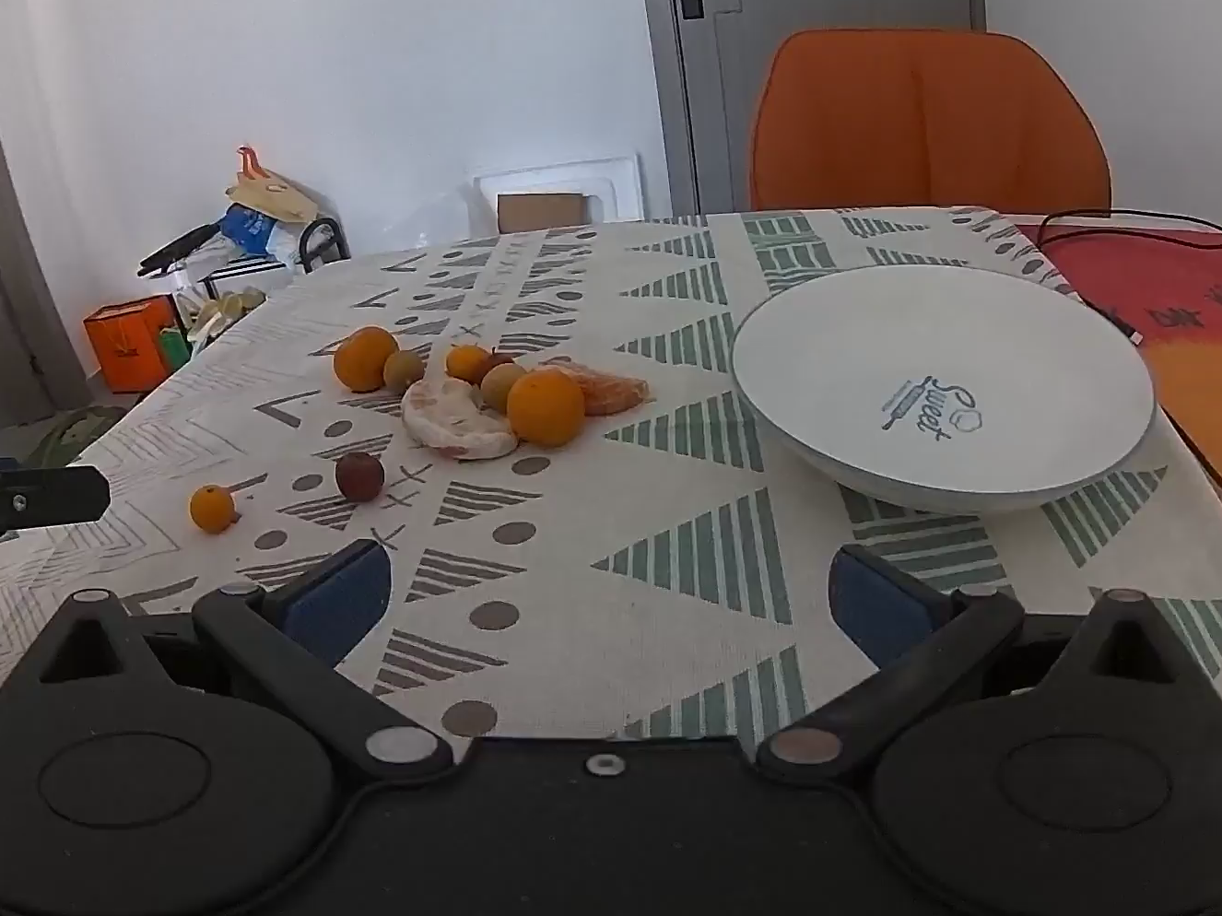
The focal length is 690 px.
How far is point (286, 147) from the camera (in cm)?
184.9
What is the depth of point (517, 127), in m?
1.75
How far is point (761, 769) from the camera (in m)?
0.05
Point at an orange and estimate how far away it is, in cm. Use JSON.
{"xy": [547, 404], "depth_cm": 32.8}
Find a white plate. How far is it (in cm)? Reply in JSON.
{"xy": [936, 387], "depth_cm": 32.1}
